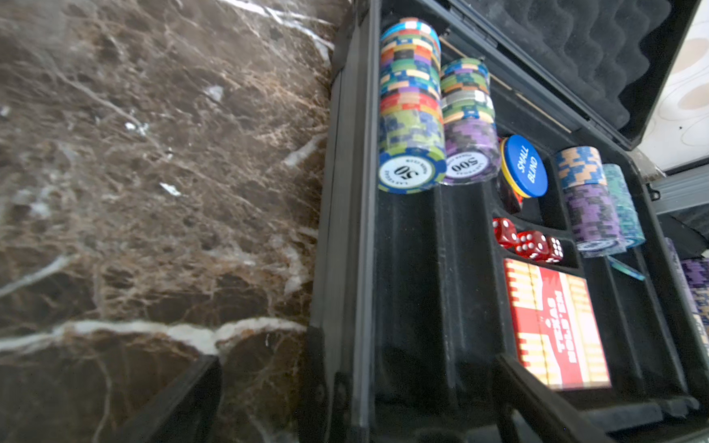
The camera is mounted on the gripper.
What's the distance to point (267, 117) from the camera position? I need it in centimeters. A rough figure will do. 14 centimeters
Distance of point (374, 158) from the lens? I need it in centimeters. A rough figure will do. 10 centimeters
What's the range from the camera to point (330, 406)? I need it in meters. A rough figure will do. 0.08 meters
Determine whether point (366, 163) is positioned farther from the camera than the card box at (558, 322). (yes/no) no
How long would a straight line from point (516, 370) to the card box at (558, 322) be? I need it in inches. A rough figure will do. 4 inches
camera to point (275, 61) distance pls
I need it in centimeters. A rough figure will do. 15 centimeters
